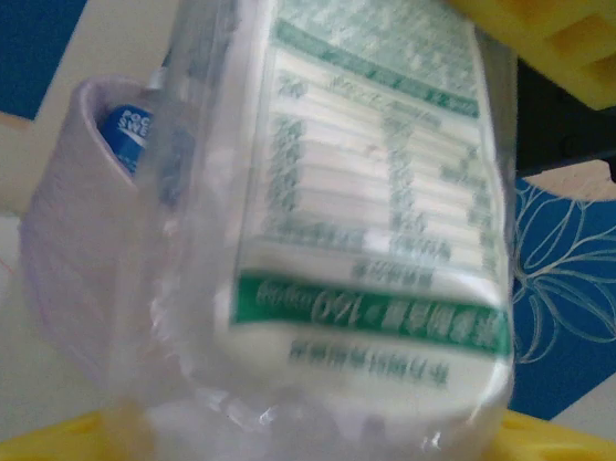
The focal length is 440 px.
Q1. from the fingertips, is the blue-label bottle @ (129, 136) under 34 cm away
Return JSON.
A1. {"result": true}

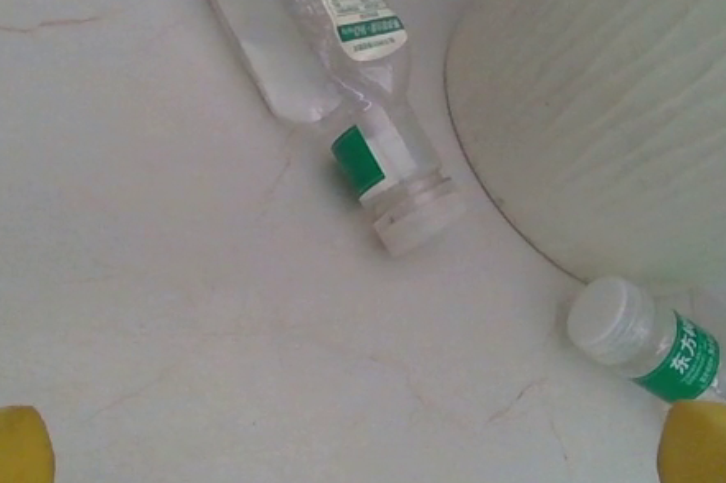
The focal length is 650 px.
Q2. from the fingertips, is the white printed label @ (329, 2) under 13 cm away
Return JSON.
A2. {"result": false}

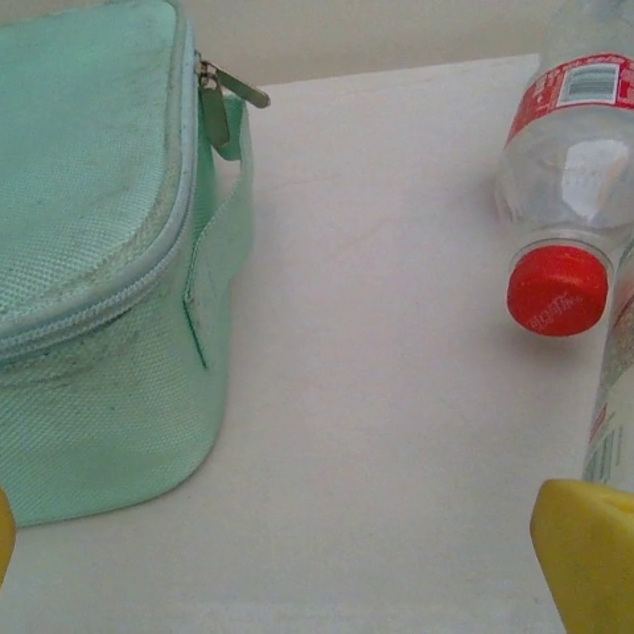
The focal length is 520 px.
Q3. from the fingertips, is the pouch @ (9, 238) under 5 cm away
Return JSON.
A3. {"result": false}

